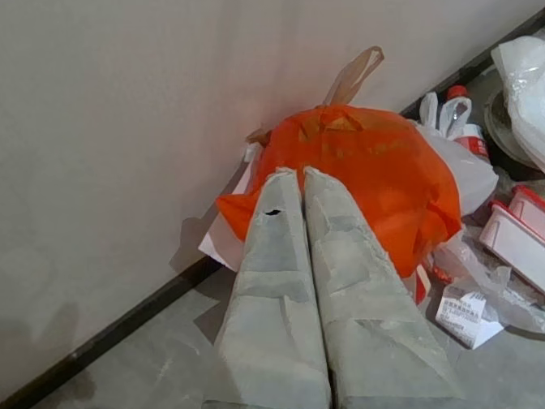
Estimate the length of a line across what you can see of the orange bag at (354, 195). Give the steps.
True size ≈ 20.1 cm
Endpoints: (287, 118), (415, 266)
Size in pixels = sqrt((415 - 287)^2 + (266 - 118)^2) = 196 px
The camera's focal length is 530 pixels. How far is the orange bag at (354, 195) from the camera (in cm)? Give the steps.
Distance from the camera = focal length * true size / size in pixels = 530 * 20.1 / 196 = 54.4 cm
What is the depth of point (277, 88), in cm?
56.0
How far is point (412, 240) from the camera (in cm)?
48.8
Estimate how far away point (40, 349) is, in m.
0.636
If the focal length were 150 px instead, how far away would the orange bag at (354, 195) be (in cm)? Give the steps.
Distance from the camera = focal length * true size / size in pixels = 150 * 20.1 / 196 = 15.4 cm
